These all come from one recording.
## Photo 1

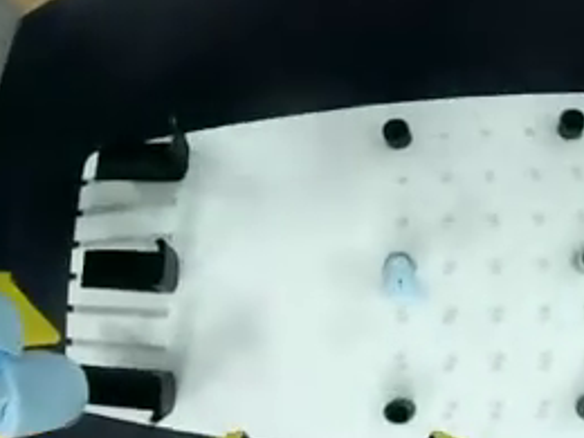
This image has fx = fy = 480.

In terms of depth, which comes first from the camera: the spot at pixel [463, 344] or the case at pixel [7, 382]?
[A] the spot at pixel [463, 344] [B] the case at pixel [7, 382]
B
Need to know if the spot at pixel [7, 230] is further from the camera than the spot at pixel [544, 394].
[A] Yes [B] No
A
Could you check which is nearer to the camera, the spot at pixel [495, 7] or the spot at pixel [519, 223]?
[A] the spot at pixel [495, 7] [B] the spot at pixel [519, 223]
B
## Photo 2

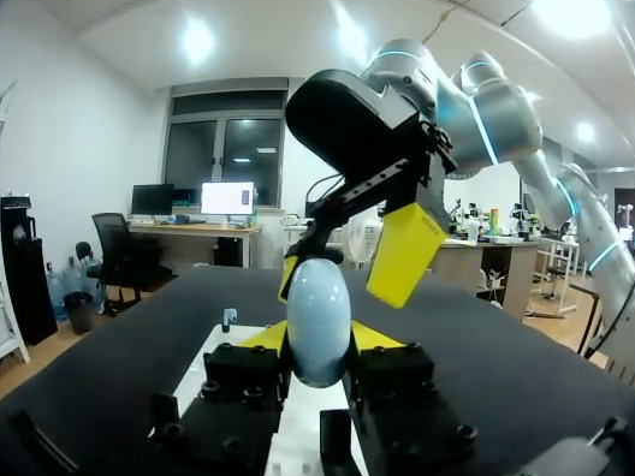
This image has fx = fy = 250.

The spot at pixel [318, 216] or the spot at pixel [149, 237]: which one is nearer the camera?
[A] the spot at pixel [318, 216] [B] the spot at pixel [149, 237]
A
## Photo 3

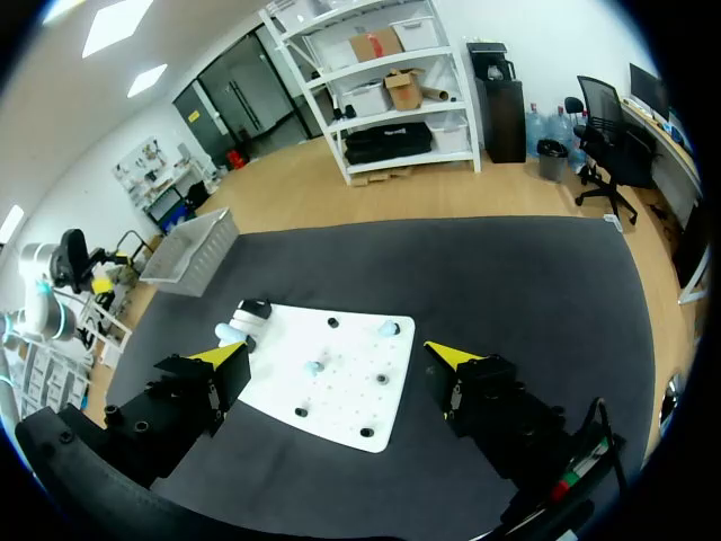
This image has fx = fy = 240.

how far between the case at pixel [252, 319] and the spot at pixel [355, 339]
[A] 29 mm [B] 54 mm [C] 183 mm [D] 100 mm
C
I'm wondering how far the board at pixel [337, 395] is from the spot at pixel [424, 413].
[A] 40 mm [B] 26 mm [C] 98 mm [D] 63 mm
C
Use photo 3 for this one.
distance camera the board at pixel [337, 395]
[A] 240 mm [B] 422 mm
A
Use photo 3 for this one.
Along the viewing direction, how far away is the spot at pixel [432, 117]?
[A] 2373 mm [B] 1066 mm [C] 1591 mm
C
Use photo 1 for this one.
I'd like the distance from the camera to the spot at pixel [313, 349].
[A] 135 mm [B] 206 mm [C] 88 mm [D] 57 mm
B
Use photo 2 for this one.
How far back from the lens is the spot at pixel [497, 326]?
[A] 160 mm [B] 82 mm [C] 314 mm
C
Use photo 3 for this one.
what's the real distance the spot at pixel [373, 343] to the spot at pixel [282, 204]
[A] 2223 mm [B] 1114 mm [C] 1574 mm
A
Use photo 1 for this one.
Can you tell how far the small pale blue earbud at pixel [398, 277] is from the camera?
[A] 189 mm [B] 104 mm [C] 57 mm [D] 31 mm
A
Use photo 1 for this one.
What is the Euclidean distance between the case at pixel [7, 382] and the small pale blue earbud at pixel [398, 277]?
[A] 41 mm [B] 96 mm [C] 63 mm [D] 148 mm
D
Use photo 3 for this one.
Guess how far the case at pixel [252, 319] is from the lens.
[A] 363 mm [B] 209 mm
A
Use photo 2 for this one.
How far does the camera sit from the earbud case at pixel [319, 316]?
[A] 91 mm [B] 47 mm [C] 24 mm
A
